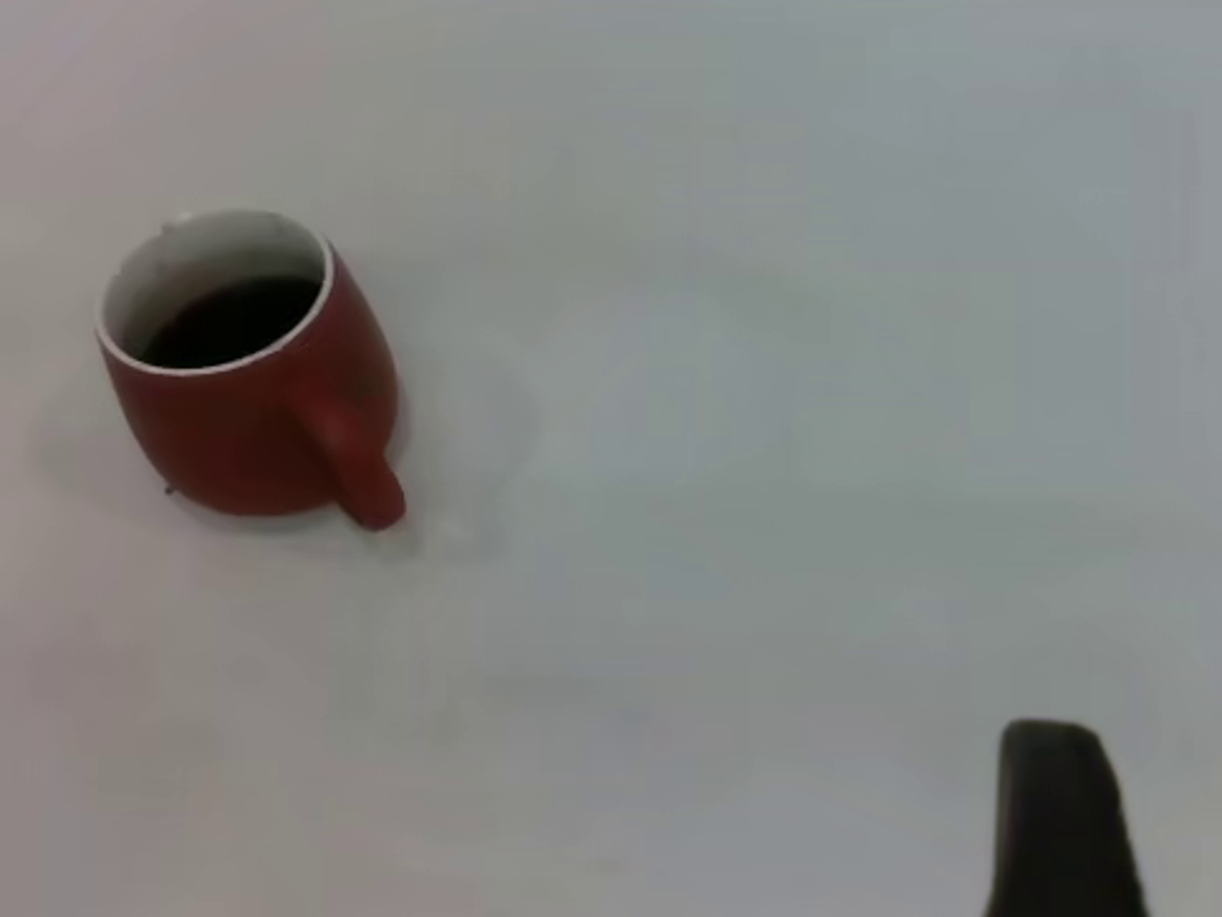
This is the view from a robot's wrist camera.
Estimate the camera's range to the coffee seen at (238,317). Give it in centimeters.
Approximately 52.4 cm.
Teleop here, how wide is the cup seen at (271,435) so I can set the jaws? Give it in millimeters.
Approximately 98 mm.
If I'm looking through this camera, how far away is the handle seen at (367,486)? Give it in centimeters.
Approximately 52.6 cm.
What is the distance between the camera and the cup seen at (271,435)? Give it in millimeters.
Approximately 516 mm.
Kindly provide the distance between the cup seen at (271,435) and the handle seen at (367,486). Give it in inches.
Approximately 1.4 in.
